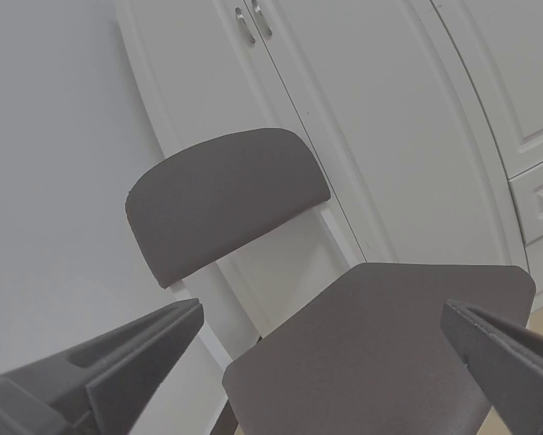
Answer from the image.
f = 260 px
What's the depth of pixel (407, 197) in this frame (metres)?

Roughly 0.556 metres from the viewpoint.

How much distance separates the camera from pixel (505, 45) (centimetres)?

Pixel (505, 45) sits about 36.3 centimetres away.

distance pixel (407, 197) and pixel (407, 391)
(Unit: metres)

The distance is about 0.440 metres.

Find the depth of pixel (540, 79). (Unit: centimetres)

35.5 centimetres.

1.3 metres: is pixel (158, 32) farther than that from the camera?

No

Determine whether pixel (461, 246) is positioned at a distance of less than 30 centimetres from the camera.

No

